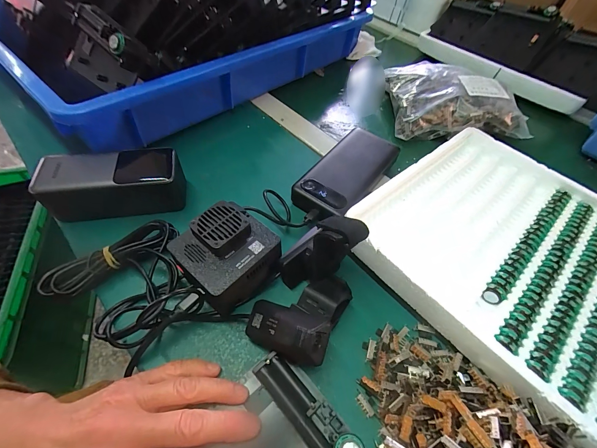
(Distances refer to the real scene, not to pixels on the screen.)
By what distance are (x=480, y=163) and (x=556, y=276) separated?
179mm

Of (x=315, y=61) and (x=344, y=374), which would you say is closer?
(x=344, y=374)

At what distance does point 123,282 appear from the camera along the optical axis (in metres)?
0.272

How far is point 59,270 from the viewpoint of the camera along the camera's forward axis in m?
0.254

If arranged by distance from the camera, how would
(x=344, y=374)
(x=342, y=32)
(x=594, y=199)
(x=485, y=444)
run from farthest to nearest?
(x=342, y=32) → (x=594, y=199) → (x=344, y=374) → (x=485, y=444)

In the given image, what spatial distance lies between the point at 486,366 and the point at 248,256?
21.3 centimetres

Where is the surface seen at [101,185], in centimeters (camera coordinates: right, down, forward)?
(-19.1, -3.8, 28.0)

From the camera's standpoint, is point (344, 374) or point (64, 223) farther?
point (64, 223)

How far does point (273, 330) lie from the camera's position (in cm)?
21.7

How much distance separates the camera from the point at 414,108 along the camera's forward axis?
43.3 cm

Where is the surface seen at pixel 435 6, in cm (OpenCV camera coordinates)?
(33.2, -52.6, 68.7)

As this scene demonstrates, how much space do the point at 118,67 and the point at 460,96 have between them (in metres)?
0.445

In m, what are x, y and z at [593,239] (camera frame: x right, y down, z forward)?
(0.323, 0.017, 0.312)

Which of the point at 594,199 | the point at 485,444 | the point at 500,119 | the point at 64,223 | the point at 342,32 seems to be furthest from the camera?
the point at 342,32

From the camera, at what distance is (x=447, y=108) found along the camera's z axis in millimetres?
421

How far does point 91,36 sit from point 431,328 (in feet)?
1.547

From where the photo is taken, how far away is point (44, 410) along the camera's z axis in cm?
21.1

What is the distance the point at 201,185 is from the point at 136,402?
0.759 feet

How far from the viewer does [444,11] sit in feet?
2.063

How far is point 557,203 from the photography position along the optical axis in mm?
342

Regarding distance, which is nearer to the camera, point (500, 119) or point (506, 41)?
point (500, 119)

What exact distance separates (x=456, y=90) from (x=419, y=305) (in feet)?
1.134

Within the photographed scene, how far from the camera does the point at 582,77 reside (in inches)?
19.59
